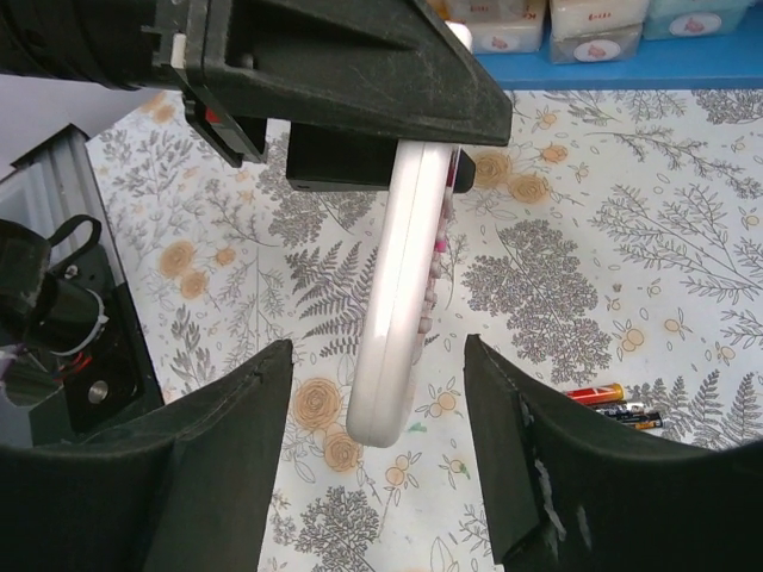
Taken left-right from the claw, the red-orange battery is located 140 millimeters to the right.
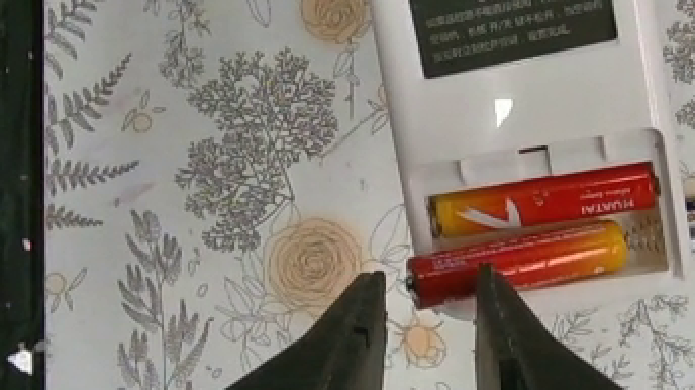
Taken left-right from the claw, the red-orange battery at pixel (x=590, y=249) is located 31 millimeters to the right.
